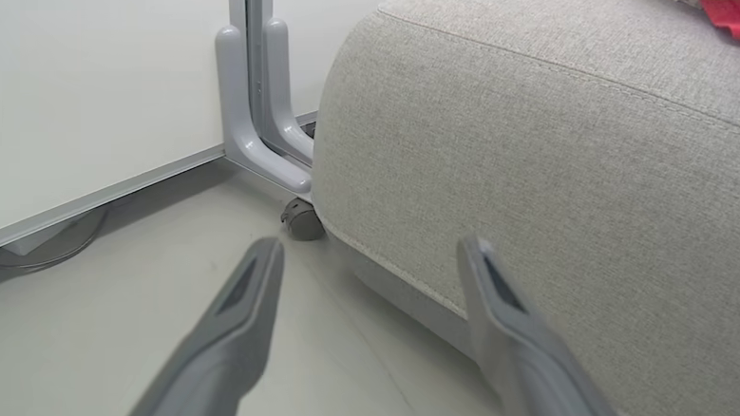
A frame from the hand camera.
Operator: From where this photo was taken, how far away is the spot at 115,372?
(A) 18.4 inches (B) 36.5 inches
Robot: (A)
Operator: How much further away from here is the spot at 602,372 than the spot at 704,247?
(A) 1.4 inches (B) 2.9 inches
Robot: (B)
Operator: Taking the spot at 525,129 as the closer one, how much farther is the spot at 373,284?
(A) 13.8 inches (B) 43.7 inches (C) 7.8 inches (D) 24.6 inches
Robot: (C)
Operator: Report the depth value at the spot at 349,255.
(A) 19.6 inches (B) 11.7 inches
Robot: (A)
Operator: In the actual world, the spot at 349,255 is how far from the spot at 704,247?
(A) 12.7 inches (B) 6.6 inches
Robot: (A)
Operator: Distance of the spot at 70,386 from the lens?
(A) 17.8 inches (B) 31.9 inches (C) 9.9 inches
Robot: (A)
